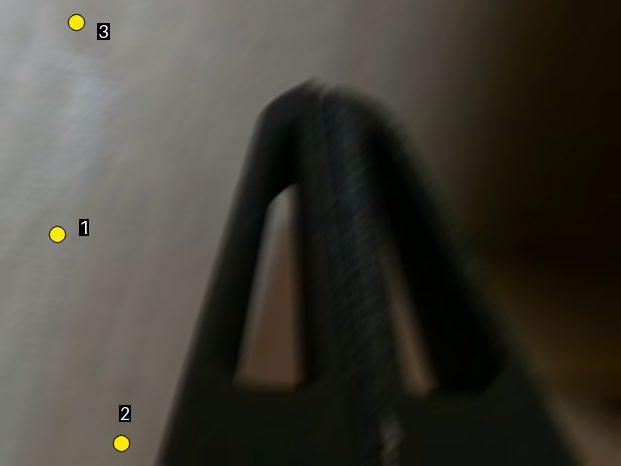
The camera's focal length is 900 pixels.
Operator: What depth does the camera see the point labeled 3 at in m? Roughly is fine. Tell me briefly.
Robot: About 0.23 m.
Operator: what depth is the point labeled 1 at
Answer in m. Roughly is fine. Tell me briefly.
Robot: Looks like 0.24 m.
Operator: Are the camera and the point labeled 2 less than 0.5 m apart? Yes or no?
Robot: yes
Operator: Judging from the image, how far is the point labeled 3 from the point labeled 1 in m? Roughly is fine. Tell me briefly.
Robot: Approximately 0.06 m.
